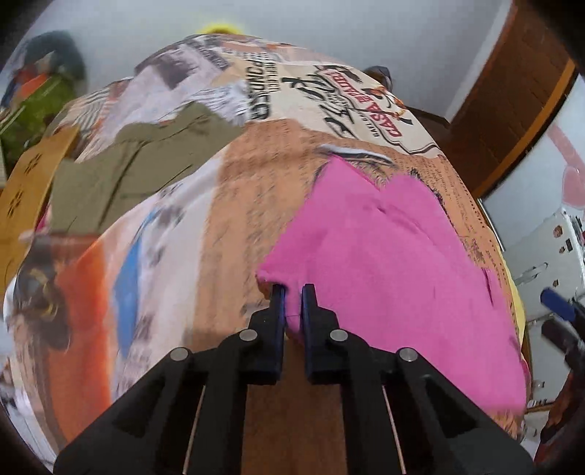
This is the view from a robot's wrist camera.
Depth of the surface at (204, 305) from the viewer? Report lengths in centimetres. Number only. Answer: 12.9
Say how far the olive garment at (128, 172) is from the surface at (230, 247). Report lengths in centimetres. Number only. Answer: 24.2
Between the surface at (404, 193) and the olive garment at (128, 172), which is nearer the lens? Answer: surface at (404, 193)
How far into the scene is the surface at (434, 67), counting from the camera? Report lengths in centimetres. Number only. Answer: 119.3
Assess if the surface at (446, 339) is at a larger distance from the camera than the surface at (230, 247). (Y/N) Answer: N
